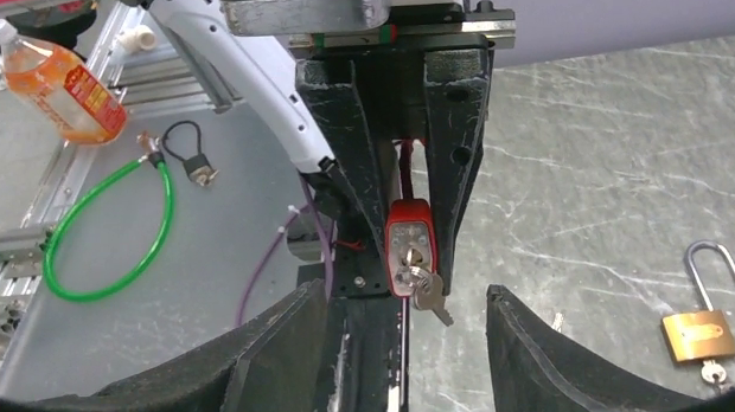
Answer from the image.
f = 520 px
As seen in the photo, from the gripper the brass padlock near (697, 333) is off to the right.
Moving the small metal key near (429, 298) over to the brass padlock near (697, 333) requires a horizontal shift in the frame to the right.
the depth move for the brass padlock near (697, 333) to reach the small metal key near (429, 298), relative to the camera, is closer
